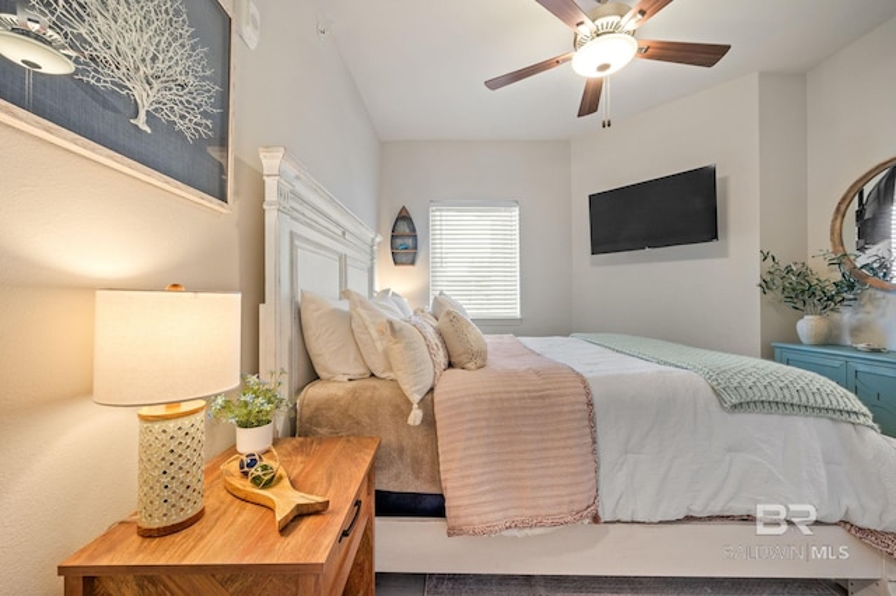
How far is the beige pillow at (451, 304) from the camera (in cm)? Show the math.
Edge pixels: (431, 310), (466, 310)
True span ≈ 23.0 cm
Apparent span = 466 - 431 = 35 px
Focal length ≈ 350 px
Distance from the camera = focal length × true span / apparent span = 350 × 23.0 / 35 = 230.0 cm
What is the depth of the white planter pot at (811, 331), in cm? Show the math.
Edge pixels: (795, 329), (830, 329)
True span ≈ 25.0 cm
Apparent span = 830 - 795 = 35 px
Distance from the camera = focal length × true span / apparent span = 350 × 25.0 / 35 = 250.0 cm
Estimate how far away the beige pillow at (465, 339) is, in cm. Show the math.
Edge pixels: (450, 308), (472, 370)
True span ≈ 30.2 cm
Apparent span = √((472 - 450)² + (370 - 308)²) = 66 px
Distance from the camera = focal length × true span / apparent span = 350 × 30.2 / 66 = 160.2 cm
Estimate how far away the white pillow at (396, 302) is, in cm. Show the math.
Edge pixels: (378, 291), (413, 313)
True span ≈ 28.5 cm
Apparent span = √((413 - 378)² + (313 - 291)²) = 41 px
Distance from the camera = focal length × true span / apparent span = 350 × 28.5 / 41 = 243.3 cm
